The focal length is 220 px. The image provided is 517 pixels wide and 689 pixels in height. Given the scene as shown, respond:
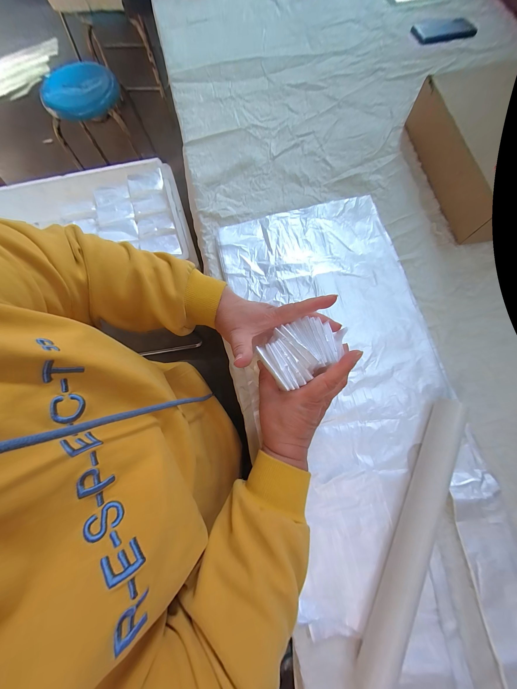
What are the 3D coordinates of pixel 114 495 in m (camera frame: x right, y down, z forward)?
(-0.111, 0.116, 0.173)

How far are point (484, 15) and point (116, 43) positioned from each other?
1851 mm

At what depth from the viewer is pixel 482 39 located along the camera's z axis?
52.1 centimetres

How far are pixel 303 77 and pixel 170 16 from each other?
0.420m

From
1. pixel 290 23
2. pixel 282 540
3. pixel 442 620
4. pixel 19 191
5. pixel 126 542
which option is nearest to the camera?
pixel 126 542

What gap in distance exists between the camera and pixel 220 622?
19.4 cm

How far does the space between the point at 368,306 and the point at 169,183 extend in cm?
52.6

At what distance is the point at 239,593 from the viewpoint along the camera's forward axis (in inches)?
7.99

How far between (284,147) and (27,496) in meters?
0.631

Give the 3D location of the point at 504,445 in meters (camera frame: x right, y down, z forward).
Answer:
(0.369, 0.152, 0.336)

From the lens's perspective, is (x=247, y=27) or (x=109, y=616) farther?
(x=247, y=27)

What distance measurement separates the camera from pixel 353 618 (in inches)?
10.99

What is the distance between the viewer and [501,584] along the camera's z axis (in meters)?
0.291

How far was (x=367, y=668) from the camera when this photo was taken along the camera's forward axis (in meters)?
0.261

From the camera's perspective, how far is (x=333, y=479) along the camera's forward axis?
0.321 meters

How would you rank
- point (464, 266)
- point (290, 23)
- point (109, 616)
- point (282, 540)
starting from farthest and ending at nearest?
point (290, 23), point (464, 266), point (282, 540), point (109, 616)

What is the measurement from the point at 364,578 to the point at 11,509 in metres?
0.383

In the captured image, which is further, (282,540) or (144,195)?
(144,195)

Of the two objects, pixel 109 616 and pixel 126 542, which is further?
pixel 126 542

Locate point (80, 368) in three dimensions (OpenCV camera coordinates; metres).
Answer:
(-0.143, 0.019, 0.180)

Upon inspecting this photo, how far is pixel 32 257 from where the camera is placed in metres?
0.212

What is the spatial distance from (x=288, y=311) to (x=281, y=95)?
560 mm

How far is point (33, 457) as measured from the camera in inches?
5.74
